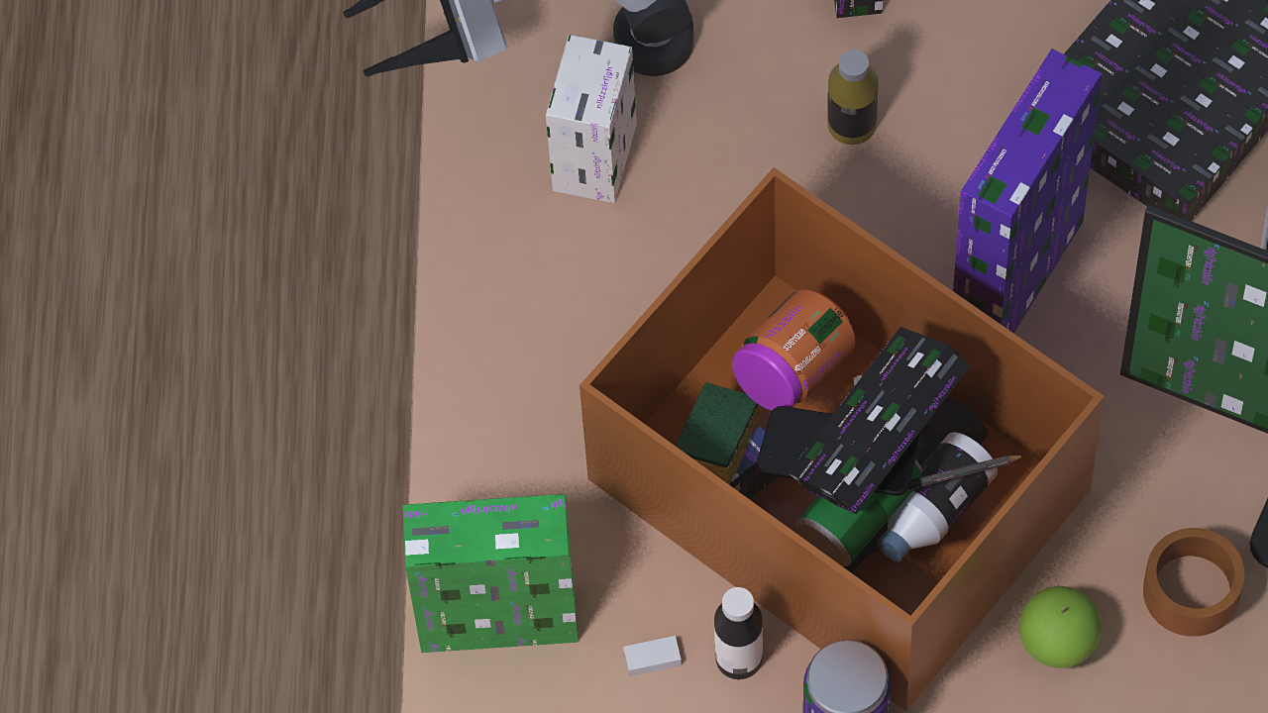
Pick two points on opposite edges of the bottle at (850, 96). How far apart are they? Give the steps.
Actual size ≈ 4.9 cm
Opposite edges: (828, 96), (877, 97)
Apparent size = √((877 - 828)² + (97 - 96)²) = 49 px
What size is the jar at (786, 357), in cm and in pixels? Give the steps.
Actual size ≈ 12.4 cm
Opposite edges: (748, 395), (838, 306)
Apparent size = √((838 - 748)² + (395 - 306)²) = 127 px
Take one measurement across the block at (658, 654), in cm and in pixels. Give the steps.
Actual size ≈ 5.1 cm
Opposite edges: (626, 661), (678, 650)
Apparent size = √((678 - 626)² + (661 - 650)²) = 53 px
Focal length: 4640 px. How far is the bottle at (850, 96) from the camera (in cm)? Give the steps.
Depth = focal length · actual size / apparent size = 4640 · 4.9 / 49 = 464.0 cm
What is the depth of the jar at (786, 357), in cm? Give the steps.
Depth = focal length · actual size / apparent size = 4640 · 12.4 / 127 = 453.0 cm
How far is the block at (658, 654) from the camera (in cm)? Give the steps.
Depth = focal length · actual size / apparent size = 4640 · 5.1 / 53 = 446.5 cm
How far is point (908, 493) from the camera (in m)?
4.474
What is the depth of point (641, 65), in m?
4.811
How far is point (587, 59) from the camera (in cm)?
465.4
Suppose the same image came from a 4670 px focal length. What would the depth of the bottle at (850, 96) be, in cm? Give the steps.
Depth = focal length · actual size / apparent size = 4670 · 4.9 / 49 = 467.0 cm
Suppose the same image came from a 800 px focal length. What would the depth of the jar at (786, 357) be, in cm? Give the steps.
Depth = focal length · actual size / apparent size = 800 · 12.4 / 127 = 78.1 cm
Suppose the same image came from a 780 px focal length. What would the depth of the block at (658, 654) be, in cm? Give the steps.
Depth = focal length · actual size / apparent size = 780 · 5.1 / 53 = 75.1 cm
